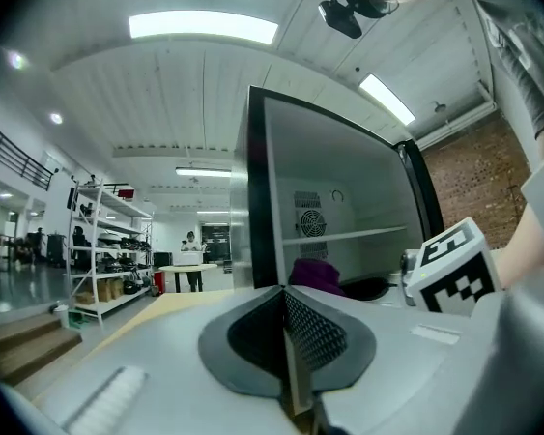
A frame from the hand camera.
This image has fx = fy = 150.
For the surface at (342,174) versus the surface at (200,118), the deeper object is the surface at (200,118).
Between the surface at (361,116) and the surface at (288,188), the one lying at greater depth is the surface at (361,116).
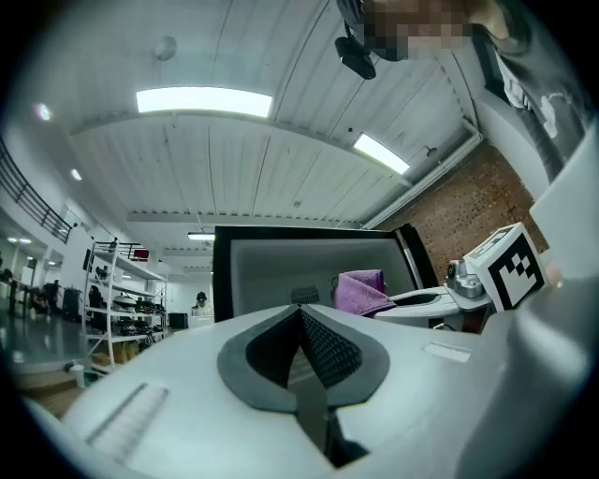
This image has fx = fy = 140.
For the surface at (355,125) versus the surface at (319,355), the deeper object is the surface at (355,125).
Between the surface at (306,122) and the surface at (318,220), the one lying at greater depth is the surface at (318,220).
